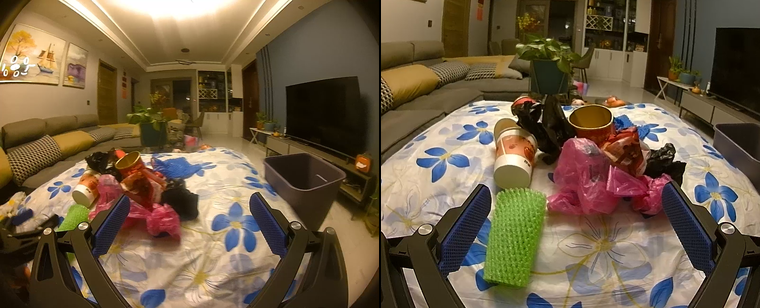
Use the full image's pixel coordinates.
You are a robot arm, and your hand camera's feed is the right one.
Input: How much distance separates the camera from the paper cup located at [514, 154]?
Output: 287 millimetres
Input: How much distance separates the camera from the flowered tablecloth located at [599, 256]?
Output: 231 millimetres
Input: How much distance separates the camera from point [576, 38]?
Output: 4630 millimetres
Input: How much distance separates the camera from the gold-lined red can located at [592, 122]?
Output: 357 millimetres
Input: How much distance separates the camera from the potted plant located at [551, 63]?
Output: 787 millimetres
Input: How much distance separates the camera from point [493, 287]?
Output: 186 millimetres
